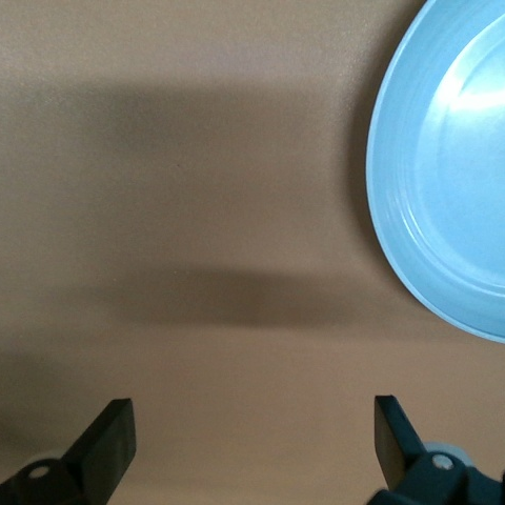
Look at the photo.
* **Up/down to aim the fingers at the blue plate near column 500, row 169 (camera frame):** up
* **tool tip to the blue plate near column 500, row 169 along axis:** 4.6 centimeters
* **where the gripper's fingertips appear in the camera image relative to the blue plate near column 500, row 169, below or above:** below
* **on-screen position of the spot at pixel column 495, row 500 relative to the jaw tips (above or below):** below
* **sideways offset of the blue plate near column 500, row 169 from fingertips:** right by 11.9 centimeters
